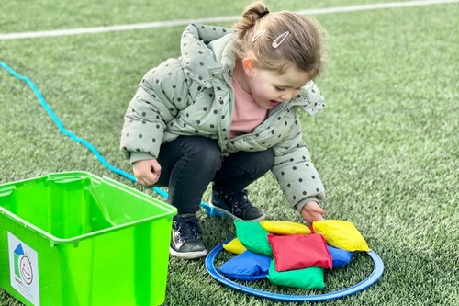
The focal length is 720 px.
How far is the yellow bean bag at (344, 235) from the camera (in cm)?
196.8
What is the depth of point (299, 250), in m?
1.868
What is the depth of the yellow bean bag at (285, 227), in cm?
200.6
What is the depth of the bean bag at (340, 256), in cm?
189.5
